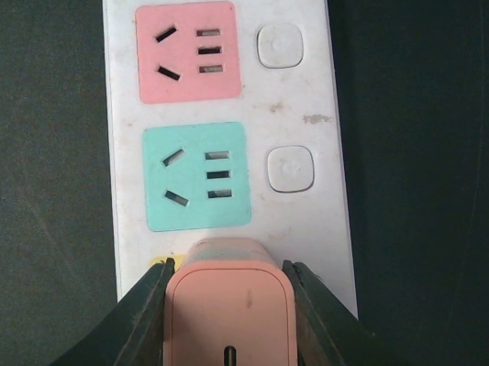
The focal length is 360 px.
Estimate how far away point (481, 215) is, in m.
0.146
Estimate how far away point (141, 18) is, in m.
0.122
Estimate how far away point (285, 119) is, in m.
0.121
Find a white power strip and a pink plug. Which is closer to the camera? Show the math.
White power strip: pixel (314, 100), depth ≈ 12.3 cm
Pink plug: pixel (229, 311), depth ≈ 7.5 cm
Comparison: 7.5 < 12.3
Closer: pink plug
